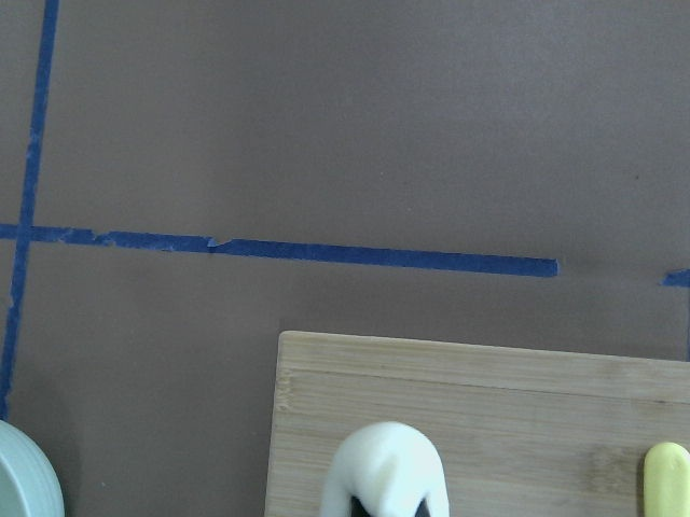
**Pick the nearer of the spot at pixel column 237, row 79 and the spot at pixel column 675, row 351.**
The spot at pixel column 675, row 351 is nearer.

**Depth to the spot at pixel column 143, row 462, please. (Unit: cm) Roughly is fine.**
Roughly 30cm.

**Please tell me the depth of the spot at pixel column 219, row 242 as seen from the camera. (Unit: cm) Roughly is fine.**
30cm, roughly.

